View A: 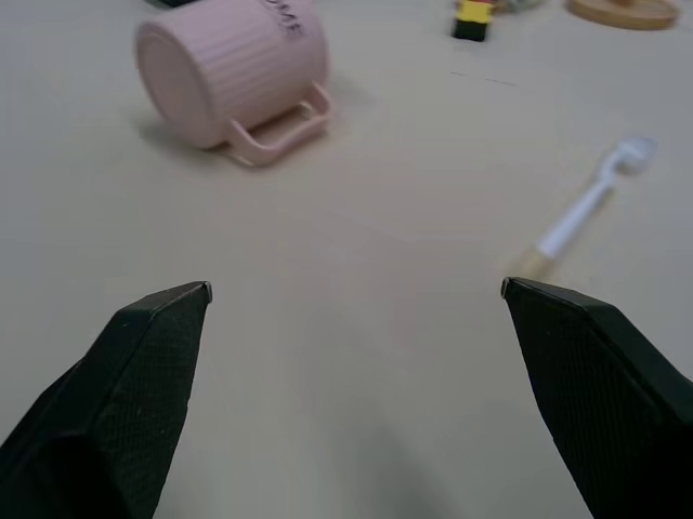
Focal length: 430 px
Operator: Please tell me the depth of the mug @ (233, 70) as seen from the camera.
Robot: 23.0 centimeters.
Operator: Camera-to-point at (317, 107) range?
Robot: 28.0 centimeters.
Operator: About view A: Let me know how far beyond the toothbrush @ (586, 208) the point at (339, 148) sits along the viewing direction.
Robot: 4.0 centimeters.
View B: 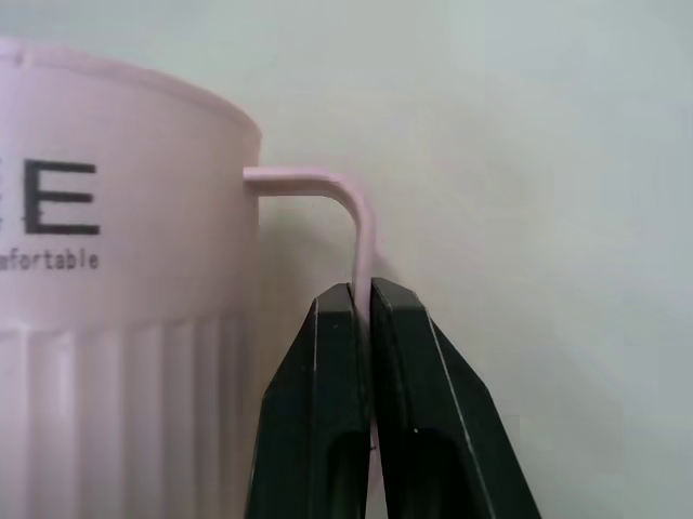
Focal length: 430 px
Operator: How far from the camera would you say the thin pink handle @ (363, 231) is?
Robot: 8.9 centimeters.
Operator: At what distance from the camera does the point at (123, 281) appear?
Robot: 7.1 centimeters.
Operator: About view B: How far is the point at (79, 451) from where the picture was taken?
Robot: 6.9 centimeters.
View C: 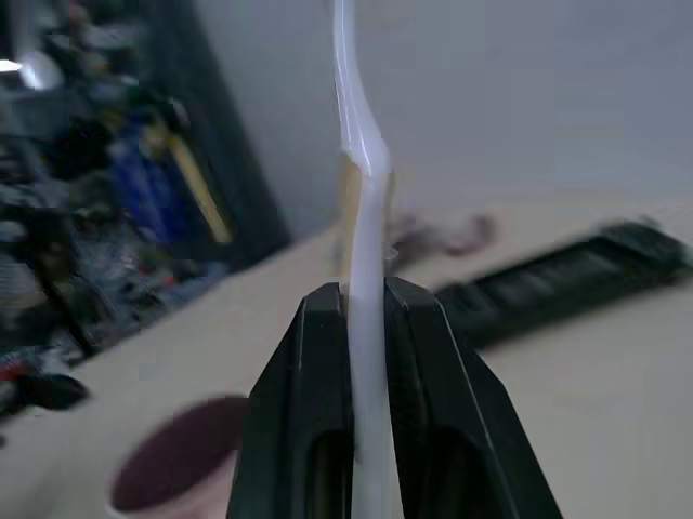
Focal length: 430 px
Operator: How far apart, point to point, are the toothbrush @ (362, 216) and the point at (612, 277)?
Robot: 33.2 centimeters.
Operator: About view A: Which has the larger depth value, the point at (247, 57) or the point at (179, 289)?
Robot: The point at (247, 57).
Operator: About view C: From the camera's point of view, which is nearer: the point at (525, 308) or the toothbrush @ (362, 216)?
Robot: The toothbrush @ (362, 216).
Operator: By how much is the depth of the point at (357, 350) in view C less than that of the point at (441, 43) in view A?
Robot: 32.9 centimeters.
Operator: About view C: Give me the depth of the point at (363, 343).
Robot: 7.6 centimeters.
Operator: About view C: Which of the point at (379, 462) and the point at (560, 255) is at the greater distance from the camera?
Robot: The point at (560, 255).
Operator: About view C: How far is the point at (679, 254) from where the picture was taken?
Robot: 34.5 centimeters.
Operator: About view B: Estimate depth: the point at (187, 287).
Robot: 7.8 centimeters.
